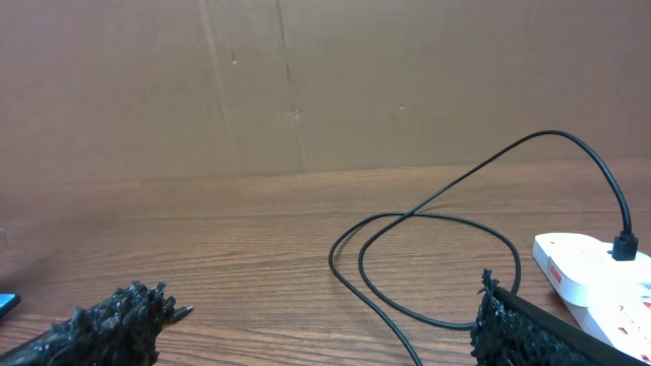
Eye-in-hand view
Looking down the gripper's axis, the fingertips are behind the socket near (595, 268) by 14cm.
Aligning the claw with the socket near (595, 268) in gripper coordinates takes 22cm right and 10cm down.
